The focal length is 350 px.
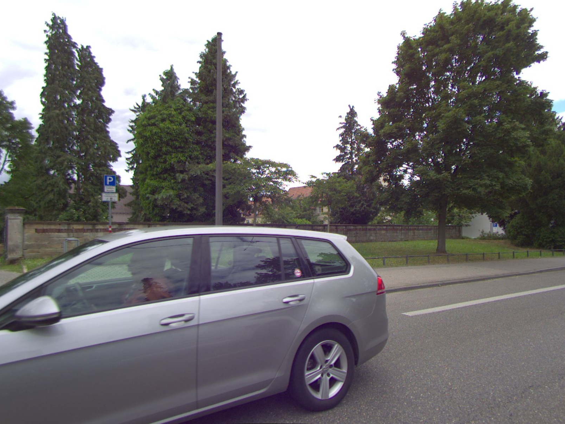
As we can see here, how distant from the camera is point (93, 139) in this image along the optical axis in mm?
34138

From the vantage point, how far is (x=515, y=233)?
2538 centimetres

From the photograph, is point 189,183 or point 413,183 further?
point 189,183

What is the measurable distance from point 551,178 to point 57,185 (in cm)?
3626

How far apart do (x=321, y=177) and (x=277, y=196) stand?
3.69 metres

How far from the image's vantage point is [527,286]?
922cm

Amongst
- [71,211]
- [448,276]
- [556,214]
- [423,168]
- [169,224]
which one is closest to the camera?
[448,276]

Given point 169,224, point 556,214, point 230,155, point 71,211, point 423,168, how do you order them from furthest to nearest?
point 71,211
point 556,214
point 230,155
point 169,224
point 423,168

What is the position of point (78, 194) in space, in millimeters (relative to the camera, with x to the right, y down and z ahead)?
(-18683, -1514, 31218)

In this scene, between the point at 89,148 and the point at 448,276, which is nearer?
the point at 448,276

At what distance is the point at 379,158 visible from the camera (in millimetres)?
19145

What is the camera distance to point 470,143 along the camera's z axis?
48.9 ft

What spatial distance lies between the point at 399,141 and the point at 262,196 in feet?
23.6

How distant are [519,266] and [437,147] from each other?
211 inches

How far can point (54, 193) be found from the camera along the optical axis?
29083mm

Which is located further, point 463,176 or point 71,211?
point 71,211

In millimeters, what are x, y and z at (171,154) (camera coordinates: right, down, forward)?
(-5558, -2751, 17181)

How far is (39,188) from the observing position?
29.9 metres

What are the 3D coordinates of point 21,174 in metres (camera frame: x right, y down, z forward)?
(-27.04, -3.71, 35.20)

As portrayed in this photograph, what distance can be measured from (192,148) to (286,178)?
5.33 meters

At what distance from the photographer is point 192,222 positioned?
17.7 meters

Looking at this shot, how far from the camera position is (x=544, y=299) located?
24.2 ft

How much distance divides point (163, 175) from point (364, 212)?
14.4 meters
